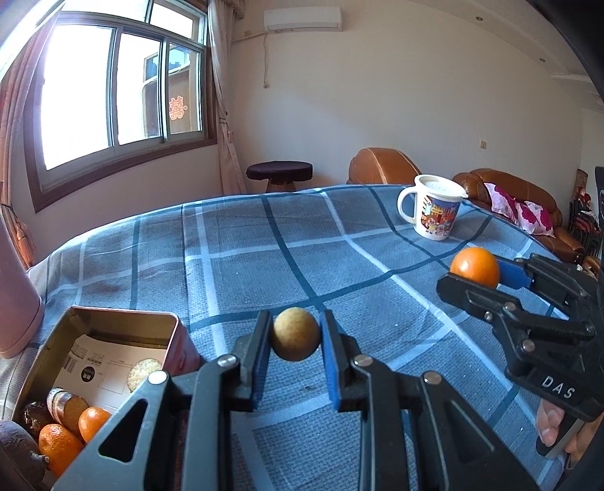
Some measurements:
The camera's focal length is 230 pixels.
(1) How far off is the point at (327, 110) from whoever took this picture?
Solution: Approx. 198 cm.
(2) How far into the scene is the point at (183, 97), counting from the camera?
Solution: Approx. 151 cm.
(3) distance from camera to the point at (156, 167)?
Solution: Approx. 126 cm.
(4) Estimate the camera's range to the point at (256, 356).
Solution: Approx. 8 cm.
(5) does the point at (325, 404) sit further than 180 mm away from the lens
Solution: Nope.
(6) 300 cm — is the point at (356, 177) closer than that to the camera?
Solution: Yep.
